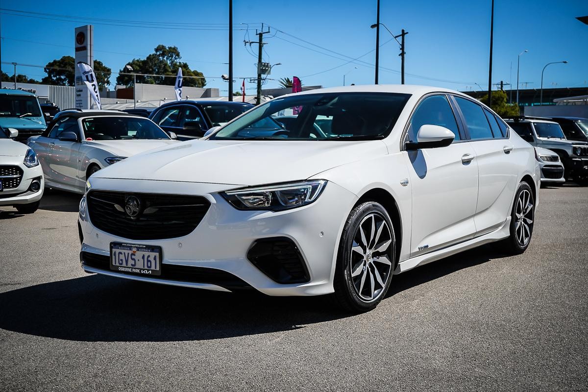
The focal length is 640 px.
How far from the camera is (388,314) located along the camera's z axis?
443 cm

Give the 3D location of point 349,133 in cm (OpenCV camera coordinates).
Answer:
(44, -50, 502)

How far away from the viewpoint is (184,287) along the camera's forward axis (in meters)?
4.00

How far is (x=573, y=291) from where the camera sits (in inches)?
203

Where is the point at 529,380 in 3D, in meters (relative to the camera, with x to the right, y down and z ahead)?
(1.21, 0.95, 3.25)

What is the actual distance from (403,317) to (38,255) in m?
3.94

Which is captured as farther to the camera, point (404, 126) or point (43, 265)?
point (43, 265)

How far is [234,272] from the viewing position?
3832 millimetres

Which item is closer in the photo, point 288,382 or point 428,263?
point 288,382

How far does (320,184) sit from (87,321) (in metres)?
1.78

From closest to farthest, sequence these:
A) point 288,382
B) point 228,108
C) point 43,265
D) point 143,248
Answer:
point 288,382, point 143,248, point 43,265, point 228,108

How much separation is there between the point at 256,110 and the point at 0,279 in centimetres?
267

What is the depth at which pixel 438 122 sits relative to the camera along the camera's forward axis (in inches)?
215

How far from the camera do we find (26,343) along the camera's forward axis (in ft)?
12.3

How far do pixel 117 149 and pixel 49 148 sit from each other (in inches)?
88.7

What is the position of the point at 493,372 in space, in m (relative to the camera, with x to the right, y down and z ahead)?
(1.06, 0.93, 3.36)

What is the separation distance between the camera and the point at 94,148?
10391 millimetres

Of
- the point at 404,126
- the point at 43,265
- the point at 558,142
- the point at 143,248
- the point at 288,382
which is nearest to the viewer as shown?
the point at 288,382

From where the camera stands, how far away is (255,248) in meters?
3.82

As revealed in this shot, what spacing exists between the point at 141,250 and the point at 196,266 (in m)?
0.42

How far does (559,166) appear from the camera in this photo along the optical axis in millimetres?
15258

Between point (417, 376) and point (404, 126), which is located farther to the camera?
point (404, 126)

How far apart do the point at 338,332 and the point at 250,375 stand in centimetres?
88
